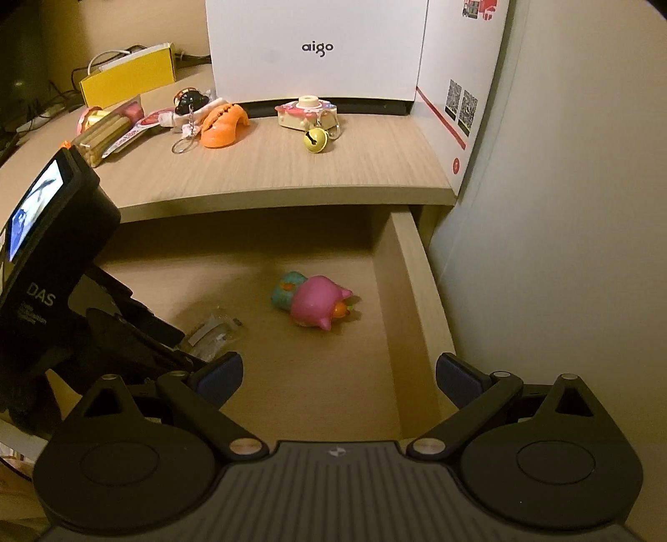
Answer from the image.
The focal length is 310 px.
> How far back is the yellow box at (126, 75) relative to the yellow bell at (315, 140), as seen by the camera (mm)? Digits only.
136
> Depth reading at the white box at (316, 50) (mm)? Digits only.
239
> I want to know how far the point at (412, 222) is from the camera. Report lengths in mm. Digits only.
236
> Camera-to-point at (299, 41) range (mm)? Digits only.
230
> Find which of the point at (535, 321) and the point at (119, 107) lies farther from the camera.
point at (119, 107)
